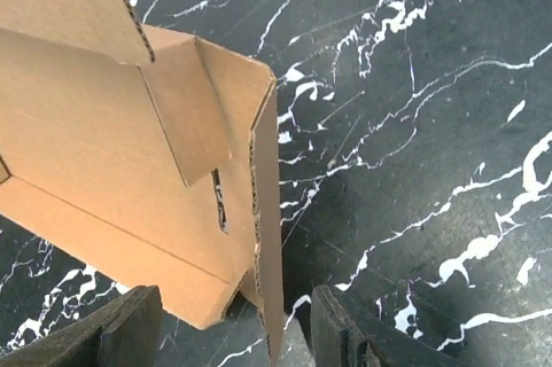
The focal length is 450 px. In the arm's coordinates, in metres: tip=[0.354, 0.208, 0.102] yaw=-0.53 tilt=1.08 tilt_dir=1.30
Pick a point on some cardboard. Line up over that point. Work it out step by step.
Cardboard: pixel (119, 135)
Spot straight below the gripper: (310, 299)
Offset right in the picture ≈ -0.068 m
Offset up in the picture ≈ 0.074 m
Picture right, in the arm's axes = (cos(yaw), sin(yaw)) = (cos(-0.53), sin(-0.53)) = (0.863, -0.506)
Picture up, in the arm's axes = (-sin(yaw), cos(yaw)) = (0.506, 0.863)
Move = offset right × picture right + offset up × picture up = -0.068 × (0.863, -0.506) + 0.074 × (0.506, 0.863) = (-0.021, 0.098) m
Target = tip + move = (0.354, 0.208) + (-0.021, 0.098) = (0.333, 0.306) m
Distance to move = √((-0.021)² + 0.098²) = 0.100 m
Lined up already (within 0.02 m)? 0.100 ≥ 0.02, so no
